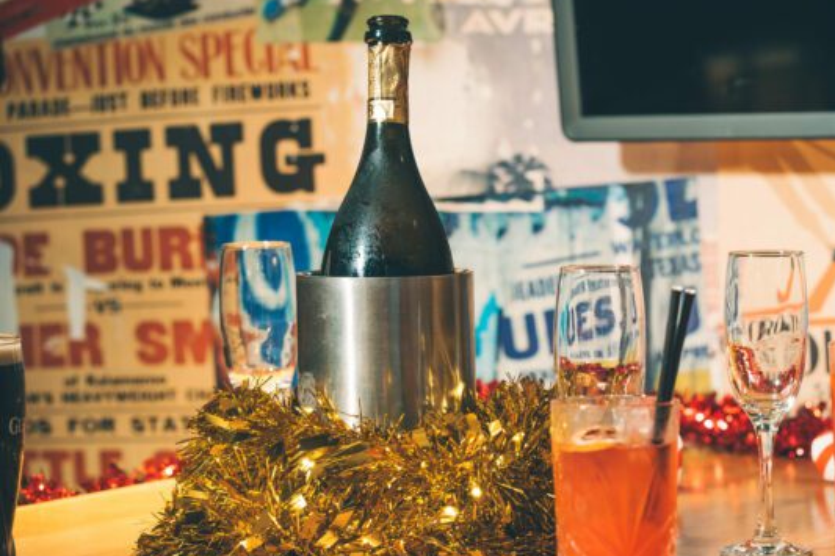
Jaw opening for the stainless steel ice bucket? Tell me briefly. Probably around 12 cm.
